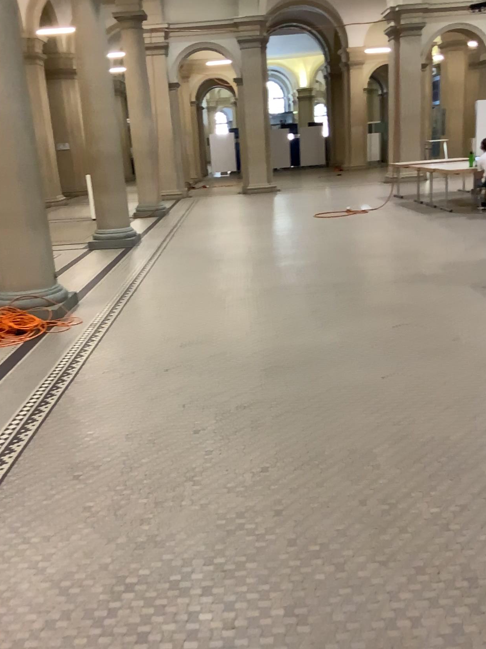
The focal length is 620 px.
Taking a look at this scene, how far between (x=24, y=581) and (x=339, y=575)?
3.73ft

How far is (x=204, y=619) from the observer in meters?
2.06

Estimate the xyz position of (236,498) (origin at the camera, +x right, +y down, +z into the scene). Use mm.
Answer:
(-29, 751, 2712)

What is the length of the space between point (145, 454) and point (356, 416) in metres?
1.15

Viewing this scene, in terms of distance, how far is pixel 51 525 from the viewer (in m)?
2.62

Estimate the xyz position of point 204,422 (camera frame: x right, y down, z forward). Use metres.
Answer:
(-0.22, 0.54, 3.46)

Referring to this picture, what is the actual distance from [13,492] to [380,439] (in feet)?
5.82

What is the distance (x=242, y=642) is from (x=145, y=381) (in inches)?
91.3

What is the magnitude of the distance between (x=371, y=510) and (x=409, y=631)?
2.08 feet

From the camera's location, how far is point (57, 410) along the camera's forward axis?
147 inches

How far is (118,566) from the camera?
2.34 m

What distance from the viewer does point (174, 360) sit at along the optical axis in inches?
175

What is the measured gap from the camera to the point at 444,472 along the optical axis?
9.20 ft

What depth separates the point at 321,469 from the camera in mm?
2899

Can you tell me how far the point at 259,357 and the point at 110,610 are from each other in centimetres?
246

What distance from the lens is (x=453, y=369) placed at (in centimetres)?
396

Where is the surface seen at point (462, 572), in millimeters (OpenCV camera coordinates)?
(758, 855, 2188)

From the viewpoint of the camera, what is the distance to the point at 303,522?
8.26 ft
